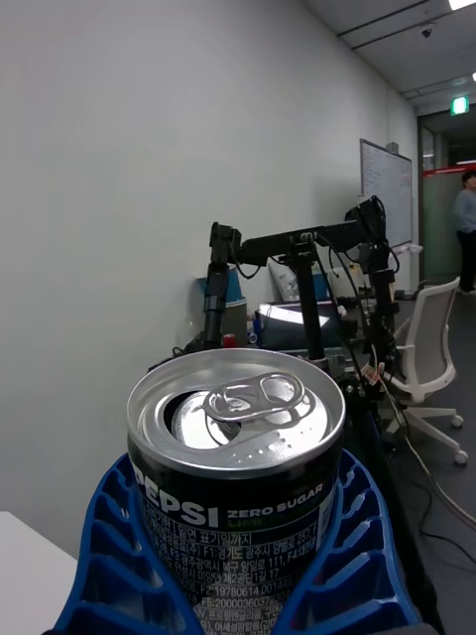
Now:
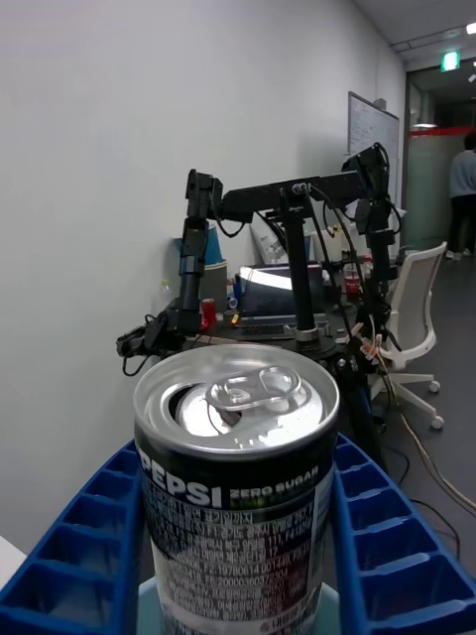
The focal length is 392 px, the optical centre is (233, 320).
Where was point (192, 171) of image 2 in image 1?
[215, 223]
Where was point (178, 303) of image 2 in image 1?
[202, 335]
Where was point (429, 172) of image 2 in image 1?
[445, 208]
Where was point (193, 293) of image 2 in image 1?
[216, 327]
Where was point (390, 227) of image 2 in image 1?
[389, 267]
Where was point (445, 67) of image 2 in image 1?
[455, 111]
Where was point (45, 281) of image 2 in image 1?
[81, 318]
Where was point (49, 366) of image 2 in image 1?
[82, 397]
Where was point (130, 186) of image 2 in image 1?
[158, 231]
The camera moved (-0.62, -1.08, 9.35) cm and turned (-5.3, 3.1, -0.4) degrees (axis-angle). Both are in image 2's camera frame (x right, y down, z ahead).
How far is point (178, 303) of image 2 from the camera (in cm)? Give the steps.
Match in image 1: (202, 335)
Lens distortion: small
With the camera's turn undone = (202, 335) rotated by (5.3, -3.1, 0.4) degrees = (181, 298)
Shift in y = 298 - 303 = -5 px, too small to triangulate
Estimated depth ≈ 61.7 cm
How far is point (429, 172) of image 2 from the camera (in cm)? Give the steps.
Match in image 1: (445, 208)
Lens distortion: small
With the camera's turn undone = (445, 208) rotated by (5.3, -3.1, 0.4) degrees = (425, 173)
Shift in x = 425 - 429 = -4 px, too small to triangulate
Estimated depth ≈ 582.9 cm
